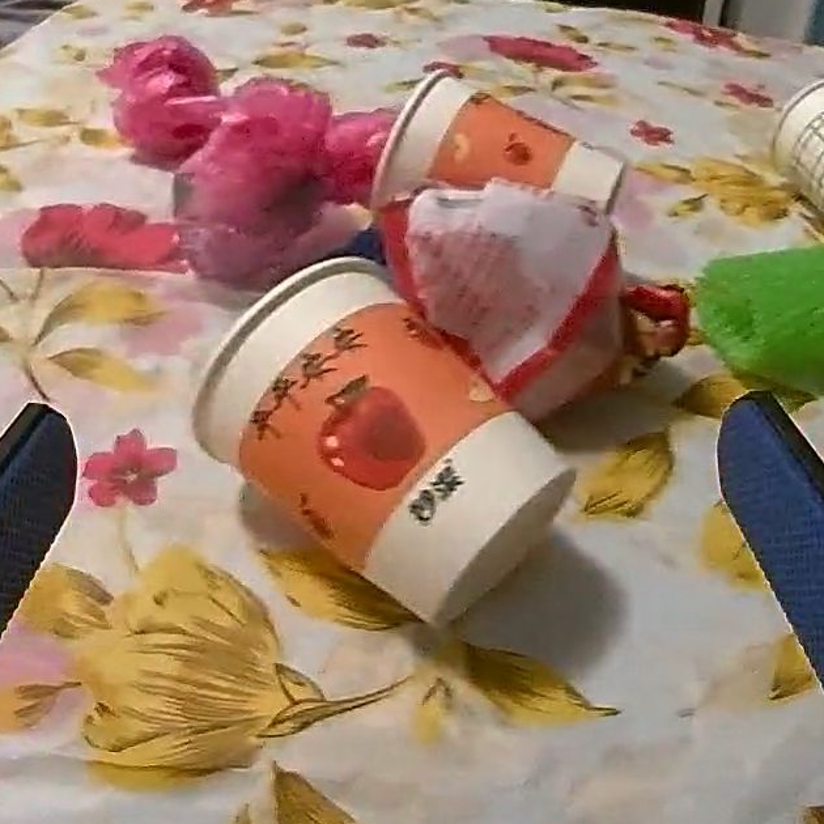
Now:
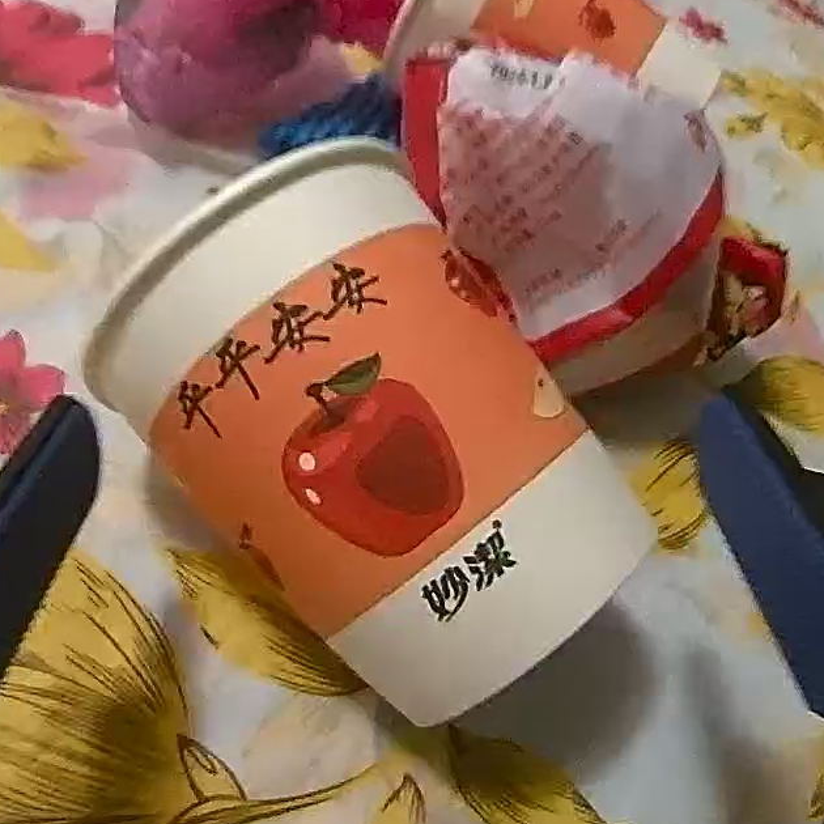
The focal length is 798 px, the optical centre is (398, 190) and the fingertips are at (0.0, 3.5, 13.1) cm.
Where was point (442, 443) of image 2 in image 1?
[409, 420]
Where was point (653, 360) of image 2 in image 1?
[586, 381]
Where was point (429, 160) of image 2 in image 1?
[406, 271]
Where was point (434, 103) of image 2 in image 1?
[402, 232]
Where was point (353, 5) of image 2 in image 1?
[344, 175]
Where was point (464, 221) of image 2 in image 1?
[438, 309]
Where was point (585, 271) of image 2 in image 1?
[524, 327]
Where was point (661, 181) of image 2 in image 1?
[561, 253]
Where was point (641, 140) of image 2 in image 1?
[542, 229]
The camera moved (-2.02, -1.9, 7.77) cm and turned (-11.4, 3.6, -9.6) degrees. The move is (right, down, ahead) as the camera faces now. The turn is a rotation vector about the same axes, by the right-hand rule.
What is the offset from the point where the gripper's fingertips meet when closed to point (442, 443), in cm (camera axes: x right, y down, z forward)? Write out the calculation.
Same point in image 1: (409, 420)
Lens distortion: small
With the camera's turn undone = (409, 420) rotated by (11.4, -3.6, 9.6) degrees = (335, 251)
Disparity in y = 251 − 443 = -192 px
Pixels from centre = 251 − 190 = 61 px
Depth = (focal length × move down − pixels from centre × move ahead) ÷ disparity = (798 × (-1.9) − 61 × 7.77) ÷ (-192) = (-1516.2 − 473.97) ÷ (-192) = -1990.17 ÷ (-192) = 10.4 cm
Right of the camera = (x − centre x) × depth ÷ focal length = (442 − 398) × 10.4 ÷ 798 = 0.6 cm
Down from the camera = (y − centre y) × depth ÷ focal length = (443 − 190) × 10.4 ÷ 798 = 3.3 cm
Offset = (right, down, depth) − fingertips = (0.6, 3.3, 10.4) − (0.0, 3.5, 13.1) = (0.6, -0.2, -2.7) cm
Would closing now pinch that exact spot? maybe
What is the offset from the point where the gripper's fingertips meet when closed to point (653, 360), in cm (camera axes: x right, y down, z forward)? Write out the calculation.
Same point in image 1: (586, 381)
Lens distortion: small
With the camera's turn undone = (586, 381) rotated by (11.4, -3.6, 9.6) degrees = (509, 241)
Disparity in x = 509 − 653 = -144 px
Pixels from centre = 509 − 398 = 111 px
Depth = (focal length × move right − pixels from centre × move ahead) ÷ disparity = (798 × (-2.02) − 111 × 7.77) ÷ (-144) = (-1611.96 − 862.47) ÷ (-144) = -2474.43 ÷ (-144) = 17.2 cm
Right of the camera ≈ 5.8 cm
Down from the camera ≈ 3.9 cm
Offset = (right, down, depth) − fingertips = (5.8, 3.9, 17.2) − (0.0, 3.5, 13.1) = (5.8, 0.4, 4.1) cm
Would closing now pinch that exact spot? no
